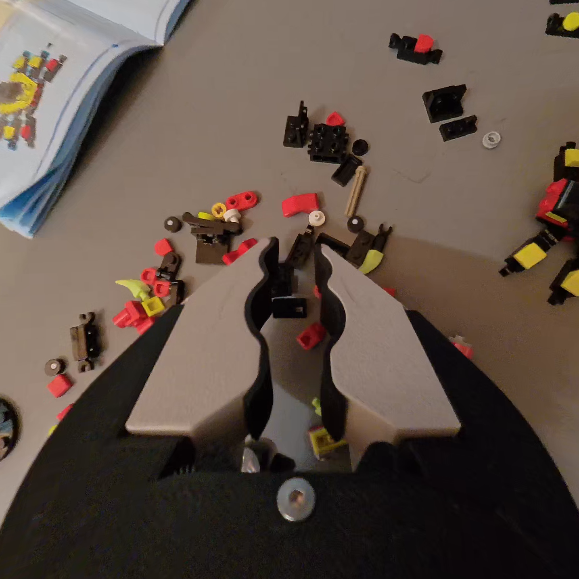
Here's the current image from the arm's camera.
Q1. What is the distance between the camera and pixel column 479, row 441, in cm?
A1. 6.2 centimetres

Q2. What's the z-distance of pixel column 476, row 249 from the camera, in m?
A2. 0.150 metres

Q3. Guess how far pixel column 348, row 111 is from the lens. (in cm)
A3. 16.6 centimetres

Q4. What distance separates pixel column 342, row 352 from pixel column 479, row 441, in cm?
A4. 3.3 centimetres

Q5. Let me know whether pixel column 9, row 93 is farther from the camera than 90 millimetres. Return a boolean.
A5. true

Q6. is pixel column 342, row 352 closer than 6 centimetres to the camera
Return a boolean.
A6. false

